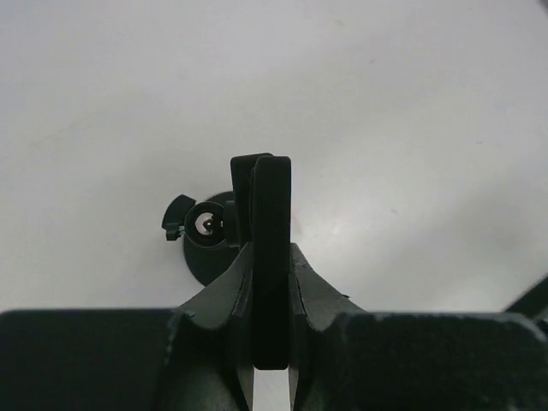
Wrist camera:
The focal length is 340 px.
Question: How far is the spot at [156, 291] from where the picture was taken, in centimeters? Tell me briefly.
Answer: The spot at [156, 291] sits 35.3 centimetres from the camera.

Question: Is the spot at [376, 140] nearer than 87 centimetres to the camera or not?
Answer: yes

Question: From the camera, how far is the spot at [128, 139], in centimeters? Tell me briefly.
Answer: In this image, the depth of the spot at [128, 139] is roughly 37.5 centimetres.

